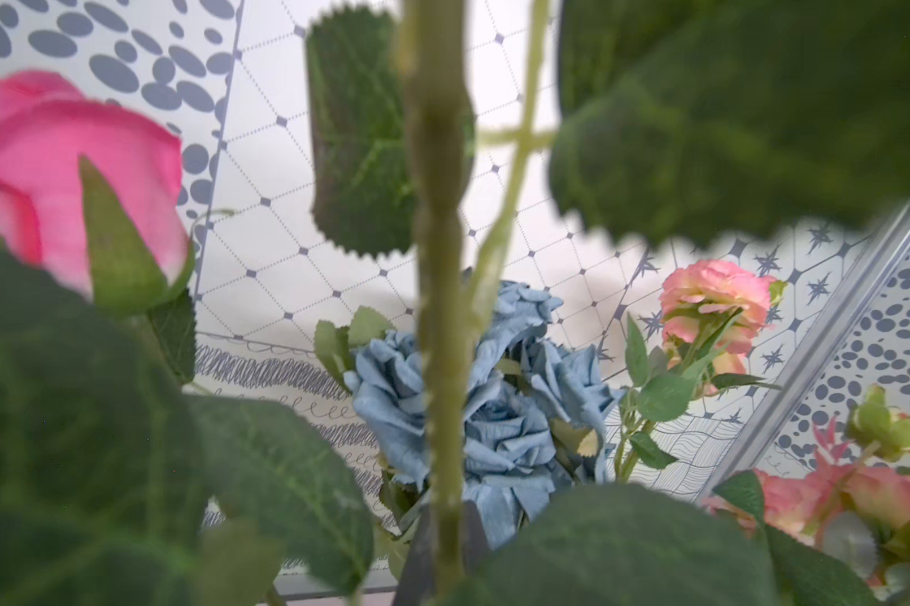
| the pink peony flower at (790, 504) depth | 0.20 m. |
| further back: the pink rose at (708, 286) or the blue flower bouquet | The pink rose. |
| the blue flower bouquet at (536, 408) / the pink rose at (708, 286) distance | 0.18 m. |
